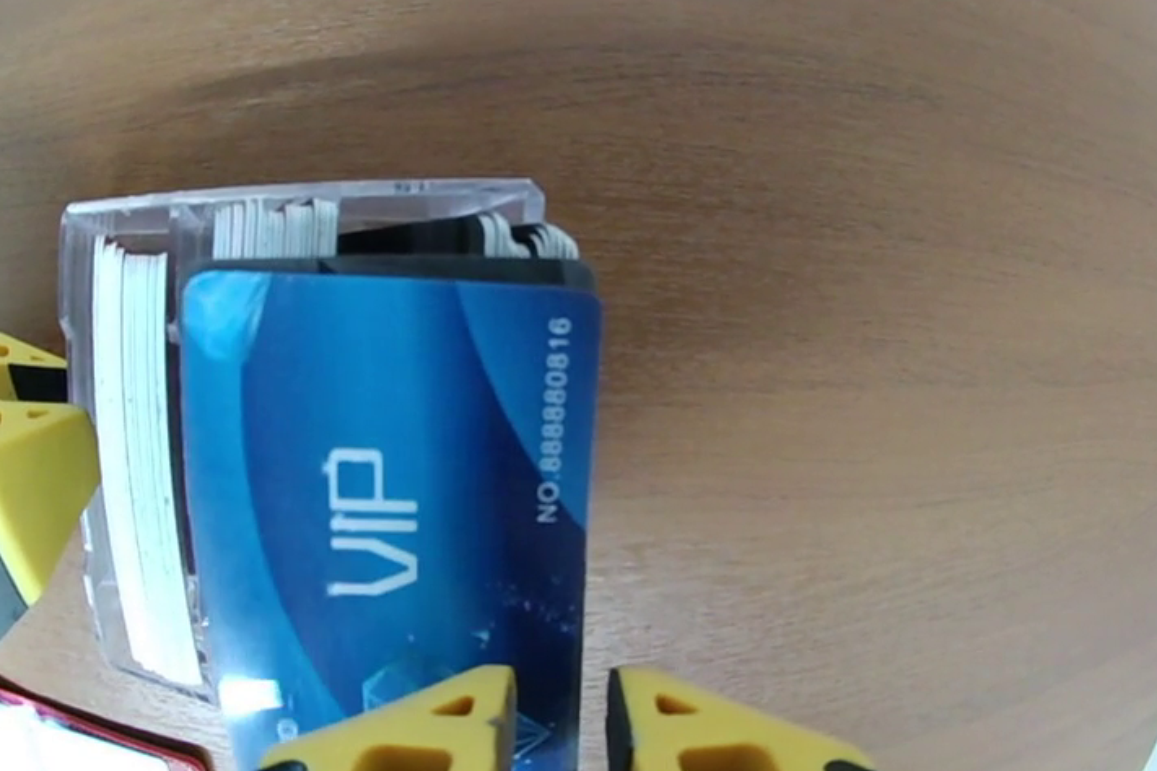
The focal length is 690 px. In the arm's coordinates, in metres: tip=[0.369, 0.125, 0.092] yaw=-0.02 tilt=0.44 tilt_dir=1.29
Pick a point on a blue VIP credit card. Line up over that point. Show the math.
Blue VIP credit card: at (386, 493)
Spot straight below the gripper: (558, 504)
Offset right in the picture ≈ -0.028 m
Offset up in the picture ≈ 0.028 m
Picture right, in the arm's axes = (cos(yaw), sin(yaw)) = (cos(-0.02), sin(-0.02)) = (1.000, -0.020)
Picture up, in the arm's axes = (-sin(yaw), cos(yaw)) = (0.020, 1.000)
Move = offset right * picture right + offset up * picture up = -0.028 * (1.000, -0.020) + 0.028 * (0.020, 1.000) = (-0.027, 0.029) m
Target = tip + move = (0.369, 0.125) + (-0.027, 0.029) = (0.342, 0.154) m
Length of the move = sqrt((-0.027)^2 + 0.029^2) = 0.040 m
Lined up before moving (within 0.02 m)? 0.040 >= 0.02, so no
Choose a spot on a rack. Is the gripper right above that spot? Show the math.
Rack: at (186, 233)
Spot straight below the gripper: (558, 504)
Offset right in the picture ≈ -0.066 m
Offset up in the picture ≈ 0.065 m
Picture right, in the arm's axes = (cos(yaw), sin(yaw)) = (cos(-0.02), sin(-0.02)) = (1.000, -0.020)
Picture up, in the arm's axes = (-sin(yaw), cos(yaw)) = (0.020, 1.000)
Move = offset right * picture right + offset up * picture up = -0.066 * (1.000, -0.020) + 0.065 * (0.020, 1.000) = (-0.065, 0.066) m
Target = tip + move = (0.369, 0.125) + (-0.065, 0.066) = (0.304, 0.191) m
Length of the move = sqrt((-0.065)^2 + 0.066^2) = 0.093 m
Lined up (within 0.02 m)? 0.093 >= 0.02, so no
